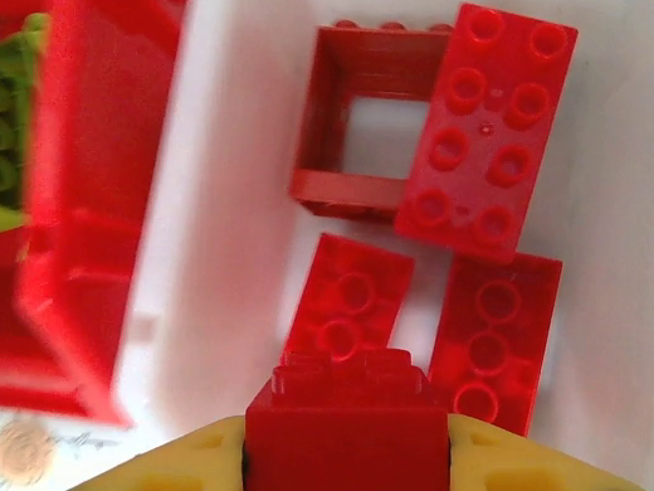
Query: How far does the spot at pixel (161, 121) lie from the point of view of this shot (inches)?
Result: It's roughly 7.0 in from the lens.
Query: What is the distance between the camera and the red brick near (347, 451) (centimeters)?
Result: 6.9 cm from the camera.
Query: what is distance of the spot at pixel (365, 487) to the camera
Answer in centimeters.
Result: Roughly 6.8 cm from the viewpoint.
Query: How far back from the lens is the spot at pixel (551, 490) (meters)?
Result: That's 0.063 m.
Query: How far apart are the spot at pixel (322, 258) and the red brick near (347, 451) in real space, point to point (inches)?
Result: The distance is about 3.6 in.
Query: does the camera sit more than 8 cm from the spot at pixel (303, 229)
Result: yes
